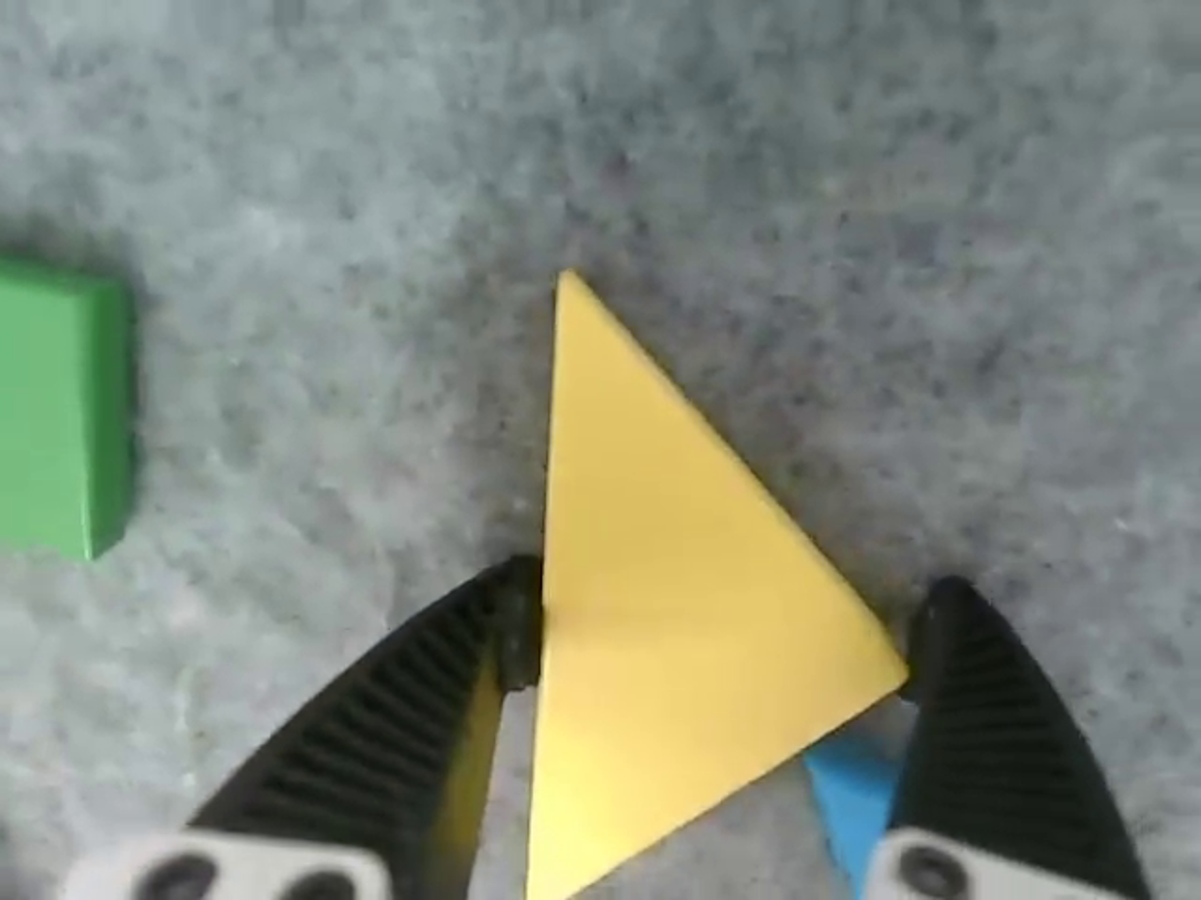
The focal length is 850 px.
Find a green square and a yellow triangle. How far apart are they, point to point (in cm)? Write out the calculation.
Green square: at (55, 411), depth ~ 10.2 cm
Yellow triangle: at (657, 638), depth ~ 11.3 cm
Gap in the image plane ~ 7.8 cm
Depth gap = 11.3 - 10.2 = 1.1 cm
Distance = sqrt(gap in the image plane**2 + depth gap**2) = sqrt(7.8**2 + 1.1**2) = 7.9 cm
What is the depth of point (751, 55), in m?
0.09
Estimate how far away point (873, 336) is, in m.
0.10
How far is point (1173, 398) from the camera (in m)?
0.11
